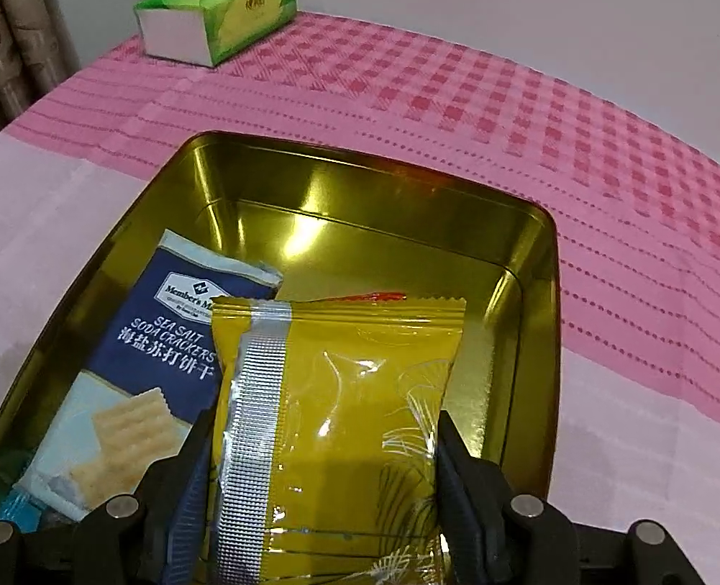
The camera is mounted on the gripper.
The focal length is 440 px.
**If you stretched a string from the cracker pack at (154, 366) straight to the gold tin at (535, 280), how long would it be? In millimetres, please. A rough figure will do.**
Approximately 156 millimetres.

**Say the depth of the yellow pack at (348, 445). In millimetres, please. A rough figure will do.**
101 millimetres.

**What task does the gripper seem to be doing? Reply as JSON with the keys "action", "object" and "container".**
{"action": "picking up or placing", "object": "snack packet", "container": "metal tin"}

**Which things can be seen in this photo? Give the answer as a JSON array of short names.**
["gold metal tin", "yellow packet", "sea salt soda crackers packet", "black gripper fingers", "green and white box", "pink and white tablecloth"]

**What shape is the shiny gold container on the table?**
Rectangular with rounded corners

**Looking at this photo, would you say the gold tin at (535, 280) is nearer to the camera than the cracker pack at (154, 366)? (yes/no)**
no

